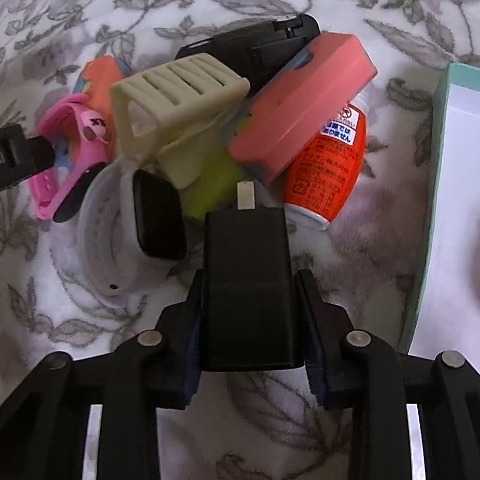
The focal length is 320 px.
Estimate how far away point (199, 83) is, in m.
0.118
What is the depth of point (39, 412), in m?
0.045
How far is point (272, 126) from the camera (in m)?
0.116
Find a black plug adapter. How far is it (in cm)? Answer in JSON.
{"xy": [249, 322], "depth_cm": 8.6}
